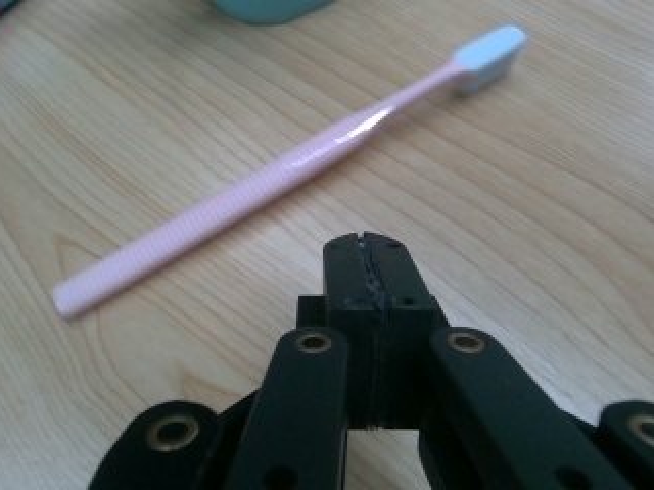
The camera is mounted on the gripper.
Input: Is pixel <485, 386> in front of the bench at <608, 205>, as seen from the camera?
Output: Yep
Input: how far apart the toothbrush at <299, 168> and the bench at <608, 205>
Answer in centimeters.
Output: Roughly 10.3 cm
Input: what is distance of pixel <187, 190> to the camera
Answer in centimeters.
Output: Roughly 16.3 cm
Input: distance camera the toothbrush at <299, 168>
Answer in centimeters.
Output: Roughly 15.2 cm
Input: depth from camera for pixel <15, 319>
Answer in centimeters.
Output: Roughly 14.5 cm
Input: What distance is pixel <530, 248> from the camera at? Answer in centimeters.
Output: Roughly 14.1 cm
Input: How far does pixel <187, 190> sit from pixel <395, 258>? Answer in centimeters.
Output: Roughly 9.9 cm
